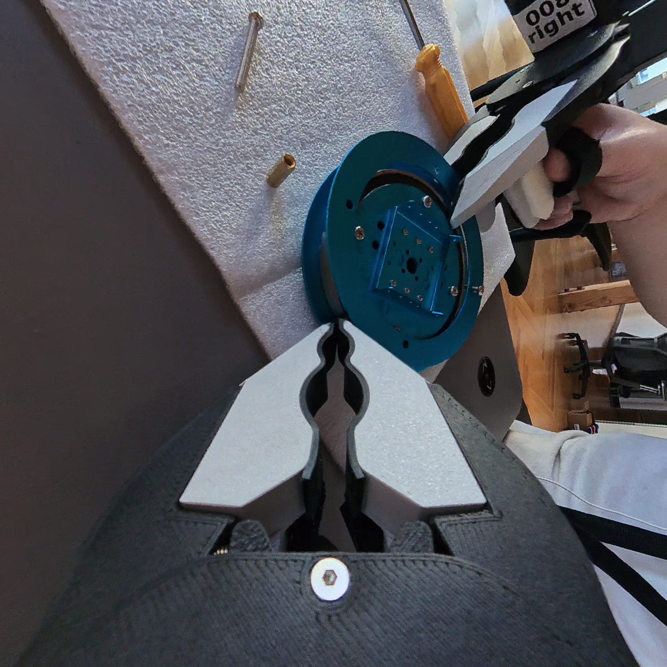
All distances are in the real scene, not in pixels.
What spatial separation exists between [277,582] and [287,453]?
2.8 centimetres

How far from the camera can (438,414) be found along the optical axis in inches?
3.29

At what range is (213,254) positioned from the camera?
0.127m

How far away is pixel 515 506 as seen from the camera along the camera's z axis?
0.200ft

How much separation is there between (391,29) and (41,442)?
0.969 feet

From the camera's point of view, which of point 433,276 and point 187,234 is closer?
point 187,234

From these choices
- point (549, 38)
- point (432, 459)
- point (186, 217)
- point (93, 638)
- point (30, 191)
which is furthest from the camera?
point (549, 38)

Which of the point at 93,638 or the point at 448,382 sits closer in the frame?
the point at 93,638

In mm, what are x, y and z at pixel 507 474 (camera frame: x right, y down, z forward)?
(38, 31, 67)

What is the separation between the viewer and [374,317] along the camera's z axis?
0.148 meters

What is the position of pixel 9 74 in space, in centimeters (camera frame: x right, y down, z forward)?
(-9.0, -7.1, 9.7)

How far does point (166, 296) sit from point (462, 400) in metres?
0.219

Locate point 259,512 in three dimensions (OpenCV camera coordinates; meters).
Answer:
(-0.015, 0.037, 0.064)

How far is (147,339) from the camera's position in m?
0.110

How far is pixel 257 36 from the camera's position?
0.154 meters

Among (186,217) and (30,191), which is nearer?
(30,191)

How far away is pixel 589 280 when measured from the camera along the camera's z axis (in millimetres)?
3897

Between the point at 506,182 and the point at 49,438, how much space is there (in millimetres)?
228

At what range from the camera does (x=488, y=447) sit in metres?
0.074

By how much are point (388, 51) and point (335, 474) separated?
0.868 ft

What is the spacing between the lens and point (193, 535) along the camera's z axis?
2.28 inches

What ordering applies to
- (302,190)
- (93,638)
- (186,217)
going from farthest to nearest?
(302,190) > (186,217) > (93,638)

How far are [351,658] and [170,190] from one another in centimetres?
13.8
